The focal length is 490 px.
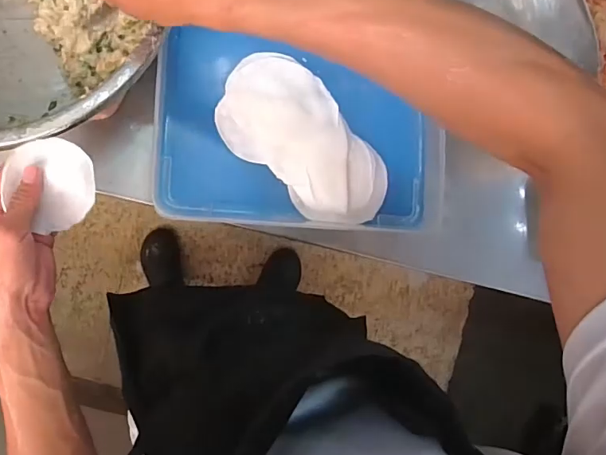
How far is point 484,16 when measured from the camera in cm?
23.4

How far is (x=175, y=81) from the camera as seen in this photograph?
1.540 ft

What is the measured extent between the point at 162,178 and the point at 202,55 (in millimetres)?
134

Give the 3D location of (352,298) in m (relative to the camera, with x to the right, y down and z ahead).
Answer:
(0.158, 0.215, 1.501)

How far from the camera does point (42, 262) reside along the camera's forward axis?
1.143ft

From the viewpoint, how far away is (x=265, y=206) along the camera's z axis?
494 mm

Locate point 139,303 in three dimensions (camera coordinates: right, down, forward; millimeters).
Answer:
(-249, 119, 717)

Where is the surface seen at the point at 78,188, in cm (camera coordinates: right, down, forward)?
(-17.7, -3.1, 35.8)

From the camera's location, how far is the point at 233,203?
1.603 ft

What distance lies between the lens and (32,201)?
33.0cm

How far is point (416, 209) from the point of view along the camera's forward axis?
540 mm

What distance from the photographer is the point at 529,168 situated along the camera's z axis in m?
0.257

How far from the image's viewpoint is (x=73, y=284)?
1268 millimetres

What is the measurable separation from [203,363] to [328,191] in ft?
0.700
